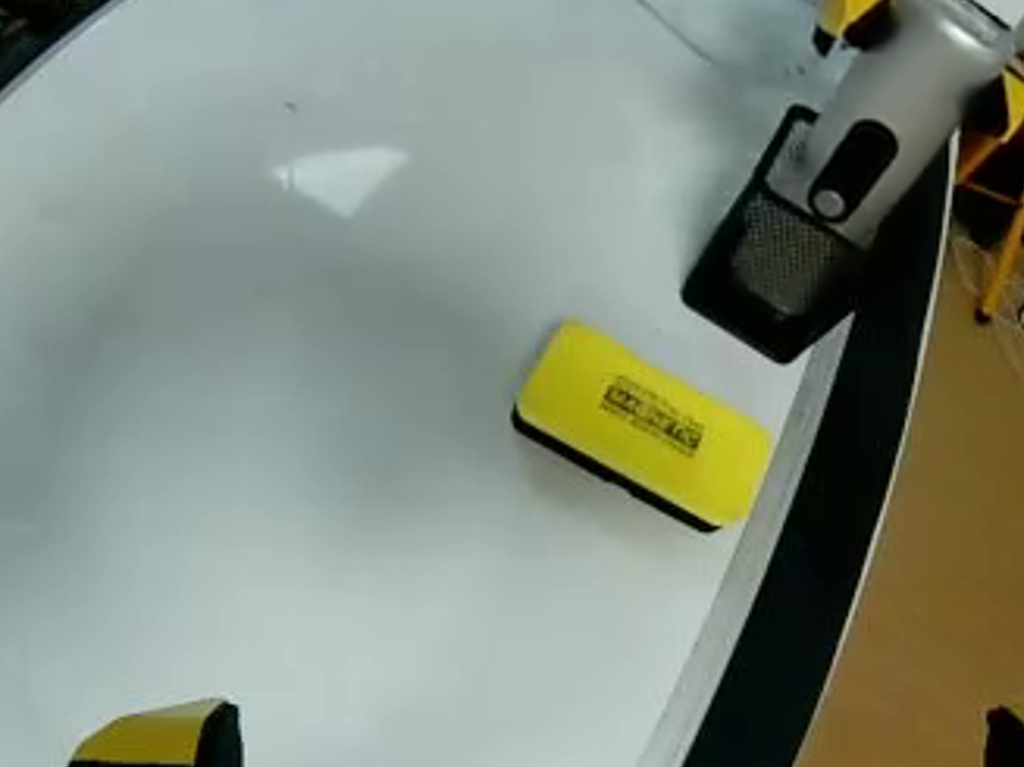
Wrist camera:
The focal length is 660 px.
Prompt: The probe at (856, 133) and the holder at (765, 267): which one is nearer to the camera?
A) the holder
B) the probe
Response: B

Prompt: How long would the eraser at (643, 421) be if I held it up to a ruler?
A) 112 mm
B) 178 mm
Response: A

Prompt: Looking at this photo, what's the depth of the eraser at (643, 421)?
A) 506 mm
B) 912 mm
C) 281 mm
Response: C

